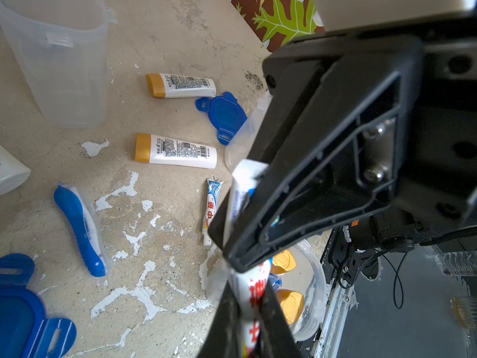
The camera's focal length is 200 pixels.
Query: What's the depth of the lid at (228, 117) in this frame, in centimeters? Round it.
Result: It's roughly 41 cm from the lens.
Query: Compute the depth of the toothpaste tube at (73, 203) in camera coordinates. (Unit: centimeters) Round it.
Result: Around 22 cm.
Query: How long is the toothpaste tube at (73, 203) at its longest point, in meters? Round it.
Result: 0.10 m, roughly.
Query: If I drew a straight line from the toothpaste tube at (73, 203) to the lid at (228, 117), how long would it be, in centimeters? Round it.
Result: About 28 cm apart.
